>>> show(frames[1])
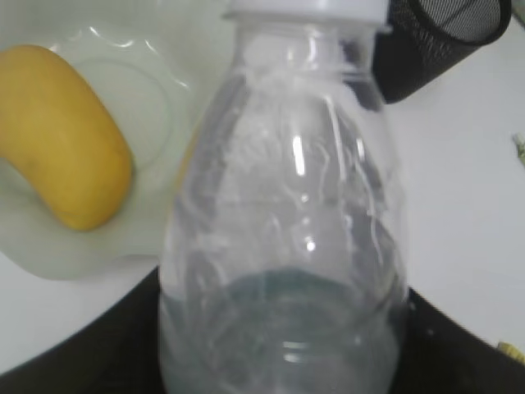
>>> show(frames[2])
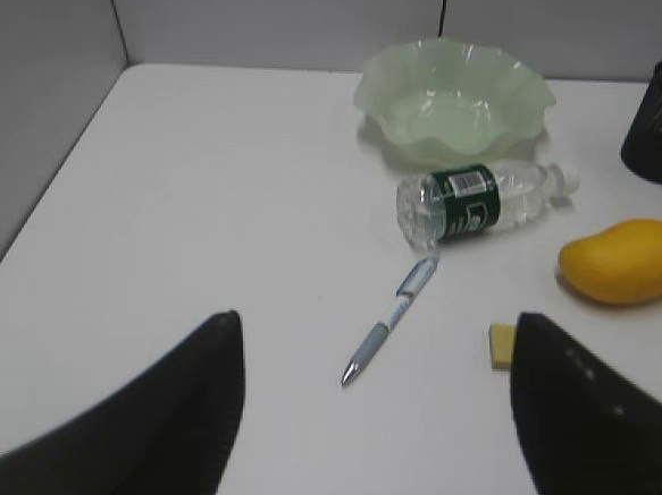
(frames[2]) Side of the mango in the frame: right.
